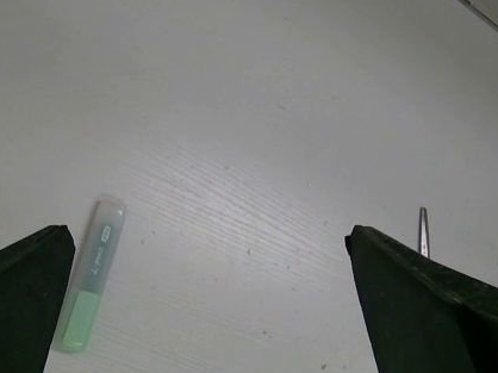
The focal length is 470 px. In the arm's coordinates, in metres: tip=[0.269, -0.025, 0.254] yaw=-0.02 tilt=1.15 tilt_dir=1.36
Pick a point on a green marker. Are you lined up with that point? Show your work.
Green marker: pixel (91, 272)
Spot straight below the gripper: (102, 267)
Error right in the image ≈ -0.008 m
Error up in the image ≈ -0.004 m
Image right, in the arm's axes = (cos(yaw), sin(yaw)) = (cos(-0.02), sin(-0.02)) = (1.000, -0.020)
Image up, in the arm's axes = (-sin(yaw), cos(yaw)) = (0.020, 1.000)
Move = error right × image right + error up × image up = -0.008 × (1.000, -0.020) + (-0.004) × (0.020, 1.000) = (-0.008, -0.004) m
Goal = tip + move = (0.269, -0.025) + (-0.008, -0.004) = (0.261, -0.029) m
Distance to move = √((-0.008)² + (-0.004)²) = 0.009 m
Lined up (within 0.02 m)? 0.009 < 0.02, so yes
